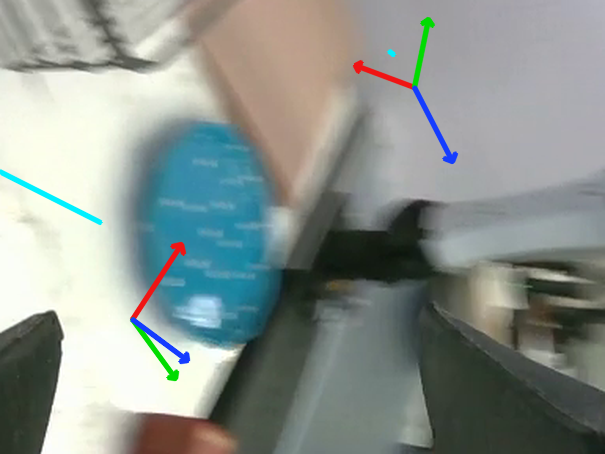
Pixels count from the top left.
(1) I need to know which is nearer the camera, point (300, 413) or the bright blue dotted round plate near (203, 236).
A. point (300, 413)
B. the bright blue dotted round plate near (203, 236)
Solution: B
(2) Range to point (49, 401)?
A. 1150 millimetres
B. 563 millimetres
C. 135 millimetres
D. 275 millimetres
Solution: C
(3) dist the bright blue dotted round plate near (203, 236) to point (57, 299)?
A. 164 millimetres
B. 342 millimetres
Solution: A
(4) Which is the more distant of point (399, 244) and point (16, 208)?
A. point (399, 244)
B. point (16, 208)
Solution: A
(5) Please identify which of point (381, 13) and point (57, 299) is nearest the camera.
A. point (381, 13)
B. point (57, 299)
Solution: B
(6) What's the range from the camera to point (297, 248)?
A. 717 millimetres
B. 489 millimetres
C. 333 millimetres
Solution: A
